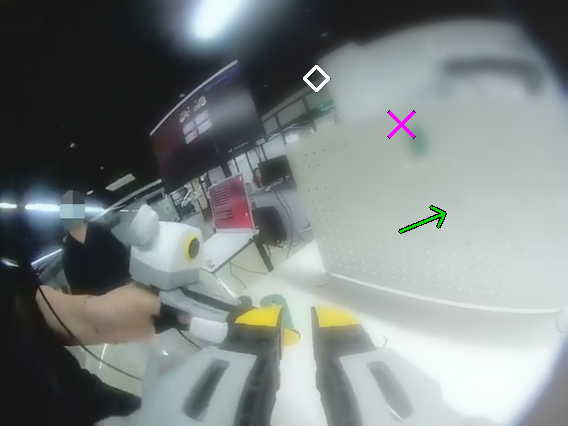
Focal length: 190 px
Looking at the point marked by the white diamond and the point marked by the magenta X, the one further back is the point marked by the white diamond.
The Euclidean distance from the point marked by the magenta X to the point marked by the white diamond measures 3788 mm.
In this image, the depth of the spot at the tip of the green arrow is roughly 222 mm.
